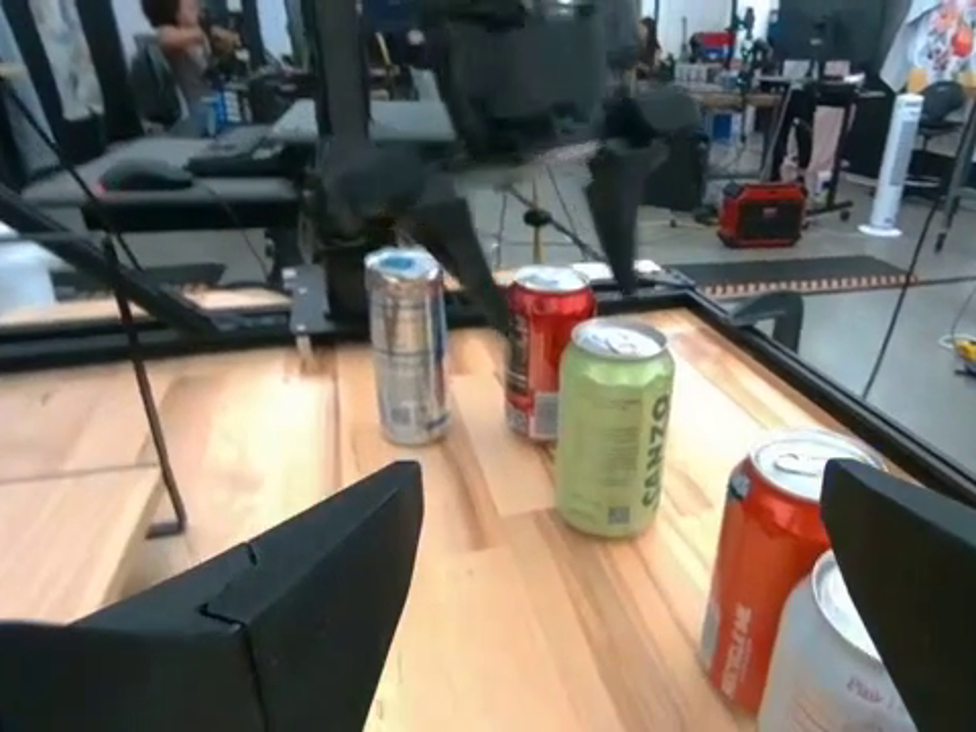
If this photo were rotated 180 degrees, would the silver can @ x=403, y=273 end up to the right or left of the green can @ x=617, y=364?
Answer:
right
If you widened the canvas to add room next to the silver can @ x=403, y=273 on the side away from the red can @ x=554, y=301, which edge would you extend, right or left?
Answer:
left
